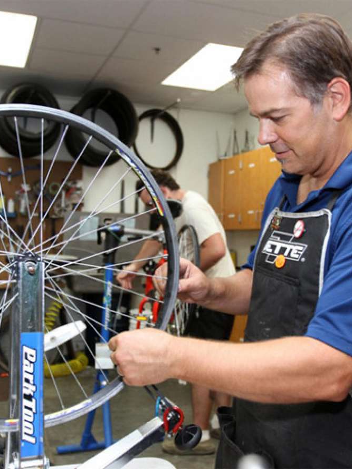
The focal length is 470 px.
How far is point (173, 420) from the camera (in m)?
0.88
